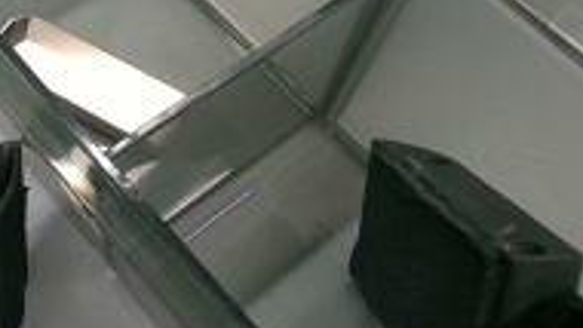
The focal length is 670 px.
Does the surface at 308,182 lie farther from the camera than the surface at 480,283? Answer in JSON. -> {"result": true}
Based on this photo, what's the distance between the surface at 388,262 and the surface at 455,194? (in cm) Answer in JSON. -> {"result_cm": 1.5}
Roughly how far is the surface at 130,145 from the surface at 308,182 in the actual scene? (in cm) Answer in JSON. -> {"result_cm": 5.3}
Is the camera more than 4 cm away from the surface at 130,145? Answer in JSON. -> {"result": true}
